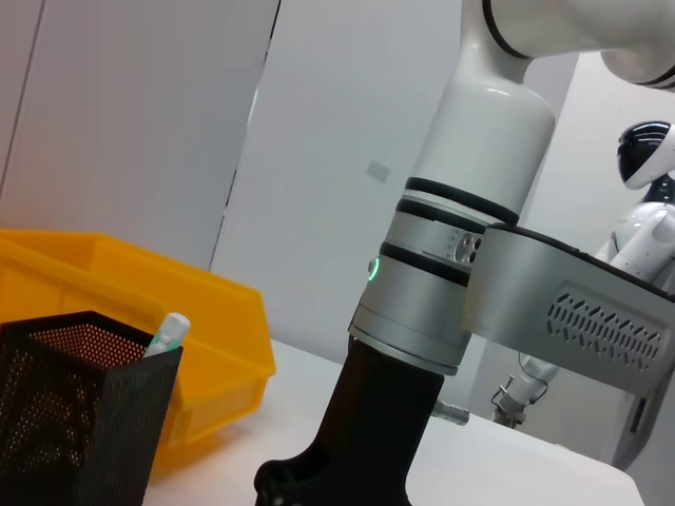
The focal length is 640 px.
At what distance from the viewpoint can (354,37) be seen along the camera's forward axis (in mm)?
853

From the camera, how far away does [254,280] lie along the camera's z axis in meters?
0.903

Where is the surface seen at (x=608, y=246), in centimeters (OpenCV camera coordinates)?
(86.3, -2.9, 201.8)

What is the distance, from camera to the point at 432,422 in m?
0.728

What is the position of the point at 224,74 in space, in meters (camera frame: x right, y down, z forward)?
(-0.131, -0.223, 0.794)

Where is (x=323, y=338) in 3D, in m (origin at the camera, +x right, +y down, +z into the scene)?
(-0.010, 0.115, 0.885)

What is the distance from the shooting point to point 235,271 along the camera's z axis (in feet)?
2.980

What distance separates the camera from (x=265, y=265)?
35.35 inches

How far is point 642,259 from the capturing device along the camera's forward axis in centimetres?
175.9

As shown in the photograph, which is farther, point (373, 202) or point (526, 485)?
point (373, 202)

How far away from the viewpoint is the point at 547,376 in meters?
1.843

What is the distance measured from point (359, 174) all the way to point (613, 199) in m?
1.799

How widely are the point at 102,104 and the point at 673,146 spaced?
1733 millimetres

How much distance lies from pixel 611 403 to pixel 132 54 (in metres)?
2.270

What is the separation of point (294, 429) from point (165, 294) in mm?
172

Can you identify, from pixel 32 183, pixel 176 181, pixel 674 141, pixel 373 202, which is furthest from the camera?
pixel 674 141

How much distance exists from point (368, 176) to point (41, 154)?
0.425 m

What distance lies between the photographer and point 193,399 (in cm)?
43.5

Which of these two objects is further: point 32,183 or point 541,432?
point 541,432

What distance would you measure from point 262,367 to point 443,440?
0.792 feet

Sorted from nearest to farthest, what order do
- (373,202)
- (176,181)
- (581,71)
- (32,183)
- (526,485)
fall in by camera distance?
(32,183), (526,485), (176,181), (373,202), (581,71)

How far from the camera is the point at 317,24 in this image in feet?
2.828

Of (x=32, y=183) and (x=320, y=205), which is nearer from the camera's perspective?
(x=32, y=183)
